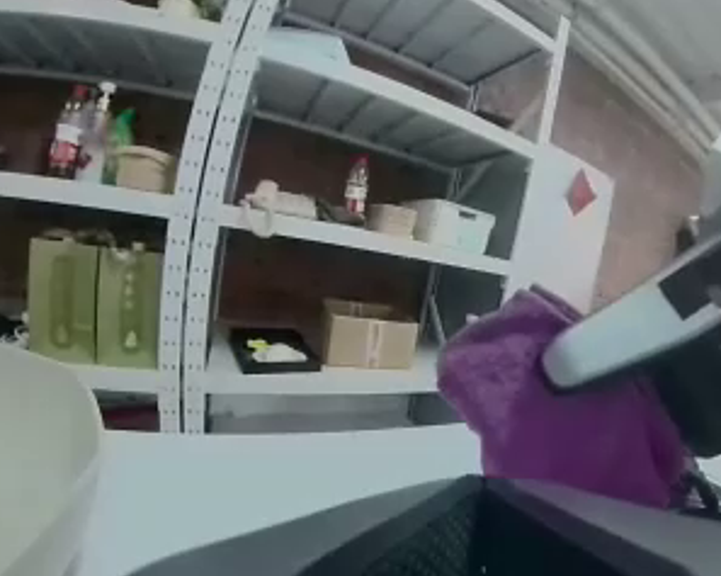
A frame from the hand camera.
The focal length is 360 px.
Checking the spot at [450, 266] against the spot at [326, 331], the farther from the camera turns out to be the spot at [450, 266].
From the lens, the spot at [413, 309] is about 1.789m away.
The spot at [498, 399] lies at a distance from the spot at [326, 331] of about 1.019m.
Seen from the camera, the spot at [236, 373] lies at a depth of 0.980m.
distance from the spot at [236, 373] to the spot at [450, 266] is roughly 1.017m
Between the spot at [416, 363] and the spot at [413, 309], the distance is 0.545m.
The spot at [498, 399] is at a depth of 0.148m.
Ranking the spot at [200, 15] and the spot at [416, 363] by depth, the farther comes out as the spot at [416, 363].
